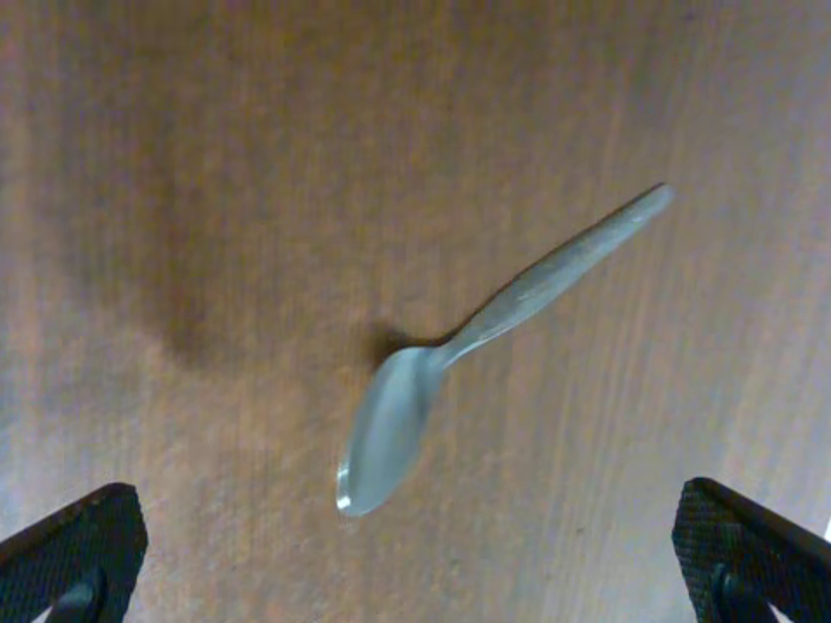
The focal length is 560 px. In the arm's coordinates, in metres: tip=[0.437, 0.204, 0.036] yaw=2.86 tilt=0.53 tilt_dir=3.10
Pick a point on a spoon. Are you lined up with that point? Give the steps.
Spoon: pixel (390, 417)
Where the gripper would land: (312, 398)
Error right in the picture ≈ 0.019 m
Error up in the picture ≈ -0.009 m
Picture right, in the arm's axes = (cos(yaw), sin(yaw)) = (cos(2.86), sin(2.86)) = (-0.961, 0.278)
Picture up, in the arm's axes = (-sin(yaw), cos(yaw)) = (-0.278, -0.961)
Move = error right × picture right + error up × picture up = 0.019 × (-0.961, 0.278) + (-0.009) × (-0.278, -0.961) = (-0.016, 0.014) m
New position = tip + move = (0.437, 0.204) + (-0.016, 0.014) = (0.421, 0.218) m
Distance to move = √((-0.016)² + 0.014²) = 0.021 m
Lined up (within 0.02 m)? 0.021 ≥ 0.02, so no
